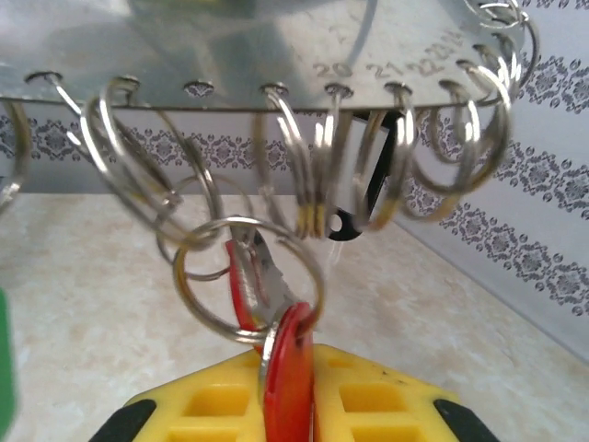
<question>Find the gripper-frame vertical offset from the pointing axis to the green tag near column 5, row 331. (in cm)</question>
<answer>16.9 centimetres down.</answer>
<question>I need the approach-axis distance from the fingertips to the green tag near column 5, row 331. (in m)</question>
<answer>0.196 metres.</answer>
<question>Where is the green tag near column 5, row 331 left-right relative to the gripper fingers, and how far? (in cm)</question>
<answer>27.7 centimetres left.</answer>
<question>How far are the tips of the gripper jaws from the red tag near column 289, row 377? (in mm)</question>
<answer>27 millimetres.</answer>
